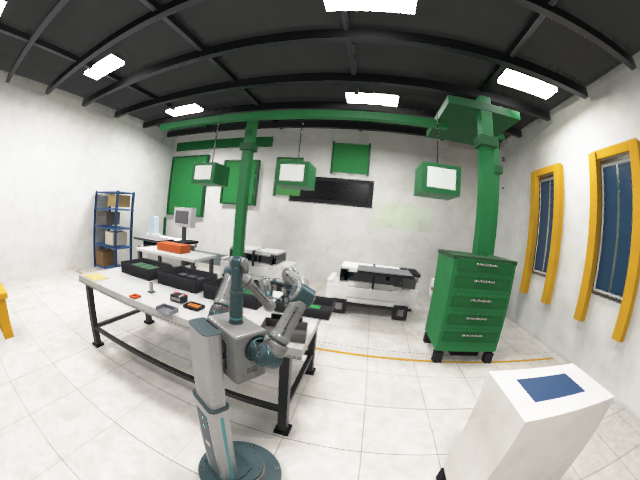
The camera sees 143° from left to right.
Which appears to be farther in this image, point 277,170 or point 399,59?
point 277,170

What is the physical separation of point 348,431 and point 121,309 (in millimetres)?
3676

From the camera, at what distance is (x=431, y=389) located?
221.4 centimetres

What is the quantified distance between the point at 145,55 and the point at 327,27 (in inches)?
120.18

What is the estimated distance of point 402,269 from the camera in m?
4.658

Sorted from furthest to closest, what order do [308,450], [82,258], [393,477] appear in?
[82,258] → [308,450] → [393,477]

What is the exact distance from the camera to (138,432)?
116.5 cm

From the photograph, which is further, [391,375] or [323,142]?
[323,142]

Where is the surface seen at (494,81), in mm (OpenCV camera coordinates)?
(2804, -2547, 2886)

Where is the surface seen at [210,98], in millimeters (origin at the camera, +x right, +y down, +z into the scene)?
(-2489, -3216, 4846)

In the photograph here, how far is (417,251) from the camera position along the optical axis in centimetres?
622.9

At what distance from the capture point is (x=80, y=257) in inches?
173.32

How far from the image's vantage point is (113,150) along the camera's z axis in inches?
197.45

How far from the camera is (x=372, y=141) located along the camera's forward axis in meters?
6.267

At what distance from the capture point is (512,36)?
1784mm

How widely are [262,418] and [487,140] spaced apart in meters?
4.056

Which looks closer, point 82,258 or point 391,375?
point 391,375

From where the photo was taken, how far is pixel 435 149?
5.966m

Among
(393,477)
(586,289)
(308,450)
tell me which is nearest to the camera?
(393,477)

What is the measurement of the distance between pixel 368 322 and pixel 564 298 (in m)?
3.410

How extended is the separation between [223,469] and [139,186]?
7.776m

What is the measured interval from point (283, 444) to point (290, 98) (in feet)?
18.774

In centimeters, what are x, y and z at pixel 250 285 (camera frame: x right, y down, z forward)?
(-40.2, 26.3, 143.1)
